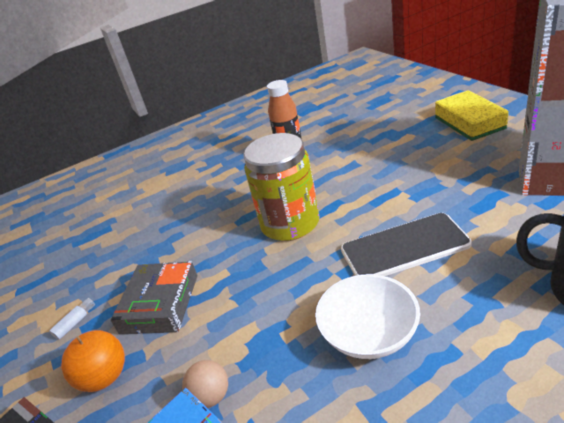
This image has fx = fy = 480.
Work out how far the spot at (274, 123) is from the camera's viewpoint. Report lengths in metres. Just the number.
0.746
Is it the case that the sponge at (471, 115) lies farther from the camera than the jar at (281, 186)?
Yes.
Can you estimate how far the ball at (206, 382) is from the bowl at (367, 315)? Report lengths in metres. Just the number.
0.178
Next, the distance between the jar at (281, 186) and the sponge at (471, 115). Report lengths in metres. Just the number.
0.356
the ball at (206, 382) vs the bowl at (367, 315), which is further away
bowl
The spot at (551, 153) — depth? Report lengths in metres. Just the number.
0.572
